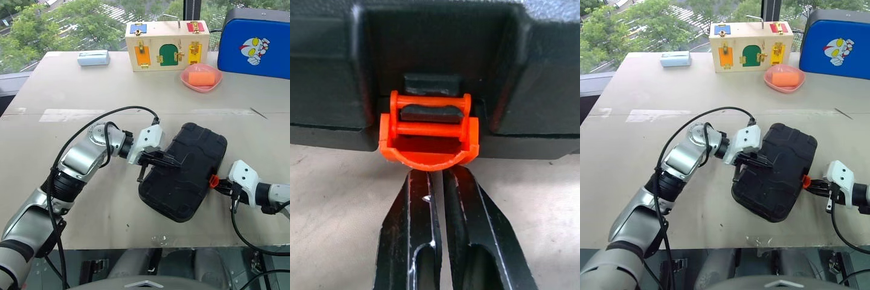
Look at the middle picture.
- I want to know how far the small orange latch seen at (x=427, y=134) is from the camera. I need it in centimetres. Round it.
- 7 centimetres
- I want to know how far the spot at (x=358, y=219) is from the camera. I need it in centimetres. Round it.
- 10 centimetres
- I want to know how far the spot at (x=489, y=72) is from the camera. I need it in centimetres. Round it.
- 6 centimetres
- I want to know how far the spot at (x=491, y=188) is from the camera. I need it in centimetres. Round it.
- 10 centimetres
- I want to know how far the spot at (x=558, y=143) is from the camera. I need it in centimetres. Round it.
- 8 centimetres
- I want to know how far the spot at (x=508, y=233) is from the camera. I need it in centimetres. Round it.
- 6 centimetres
